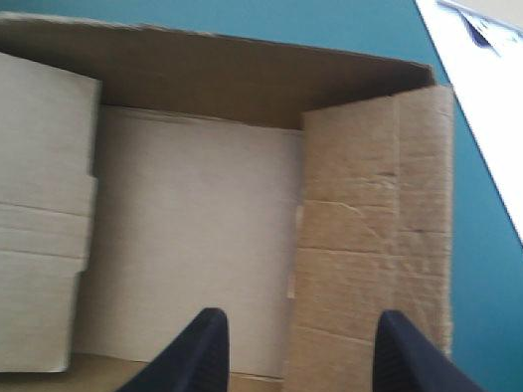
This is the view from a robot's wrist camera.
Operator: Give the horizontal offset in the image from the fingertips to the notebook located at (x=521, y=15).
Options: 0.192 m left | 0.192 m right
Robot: 0.192 m right
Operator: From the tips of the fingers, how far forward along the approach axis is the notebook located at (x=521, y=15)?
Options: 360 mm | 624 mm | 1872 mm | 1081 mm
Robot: 360 mm
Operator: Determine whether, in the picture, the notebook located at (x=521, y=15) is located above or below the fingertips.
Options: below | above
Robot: above
